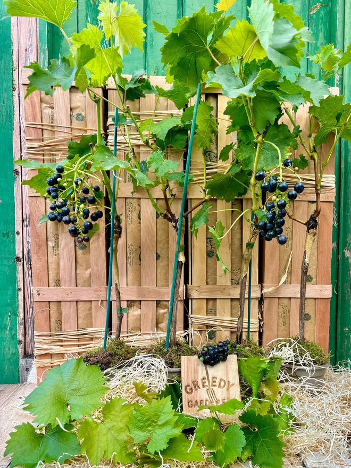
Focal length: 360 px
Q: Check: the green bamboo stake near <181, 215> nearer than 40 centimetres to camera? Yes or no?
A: No
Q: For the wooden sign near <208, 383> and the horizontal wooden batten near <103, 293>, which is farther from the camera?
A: The horizontal wooden batten
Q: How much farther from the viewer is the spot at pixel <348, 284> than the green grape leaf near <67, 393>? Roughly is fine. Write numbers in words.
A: Twenty-nine centimetres
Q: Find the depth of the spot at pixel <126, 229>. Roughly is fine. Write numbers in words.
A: Seventy-two centimetres
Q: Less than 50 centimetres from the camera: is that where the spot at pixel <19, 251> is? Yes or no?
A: No
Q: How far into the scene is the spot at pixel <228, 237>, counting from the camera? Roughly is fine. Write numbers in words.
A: Seventy-two centimetres
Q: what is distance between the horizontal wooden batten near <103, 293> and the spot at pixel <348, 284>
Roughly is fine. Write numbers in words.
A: Fifty-four centimetres
